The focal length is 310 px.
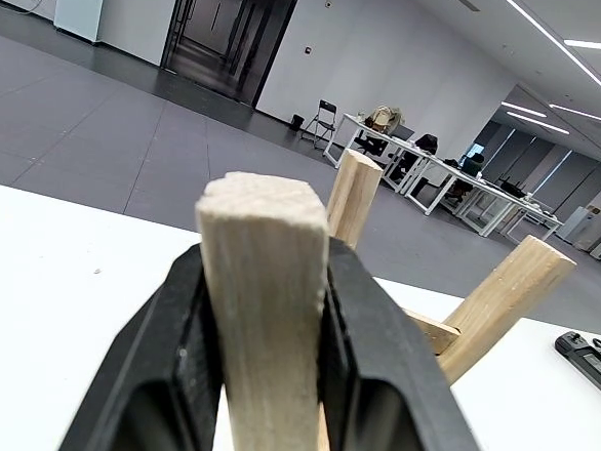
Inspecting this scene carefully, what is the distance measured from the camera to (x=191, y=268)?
0.225ft

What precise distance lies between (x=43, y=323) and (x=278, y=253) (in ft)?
0.986

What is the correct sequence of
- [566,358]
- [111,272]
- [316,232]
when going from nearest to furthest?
[316,232], [111,272], [566,358]

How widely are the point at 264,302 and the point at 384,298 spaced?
2.4 cm

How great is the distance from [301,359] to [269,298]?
1.7 cm

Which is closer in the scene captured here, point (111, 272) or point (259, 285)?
point (259, 285)

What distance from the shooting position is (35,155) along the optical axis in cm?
169.6

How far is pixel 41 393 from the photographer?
0.698 ft

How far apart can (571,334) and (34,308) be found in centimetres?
99.6

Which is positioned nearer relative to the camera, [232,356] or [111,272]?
[232,356]

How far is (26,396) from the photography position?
0.207 m

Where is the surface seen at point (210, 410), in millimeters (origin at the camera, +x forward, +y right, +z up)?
(65, -19, -39)

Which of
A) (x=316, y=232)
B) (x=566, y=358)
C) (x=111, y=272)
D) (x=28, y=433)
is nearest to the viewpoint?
(x=316, y=232)

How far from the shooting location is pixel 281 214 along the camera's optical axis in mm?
59

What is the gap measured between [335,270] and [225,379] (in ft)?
0.122

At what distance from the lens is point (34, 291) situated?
272 millimetres

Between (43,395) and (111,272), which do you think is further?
(111,272)

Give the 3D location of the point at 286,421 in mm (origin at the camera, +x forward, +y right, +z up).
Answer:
(77, -4, -49)

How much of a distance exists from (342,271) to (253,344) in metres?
0.025

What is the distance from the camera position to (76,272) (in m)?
0.310

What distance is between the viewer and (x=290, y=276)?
0.061m

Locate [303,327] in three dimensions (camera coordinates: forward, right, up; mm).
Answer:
(66, 0, -22)

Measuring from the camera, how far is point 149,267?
1.188 ft
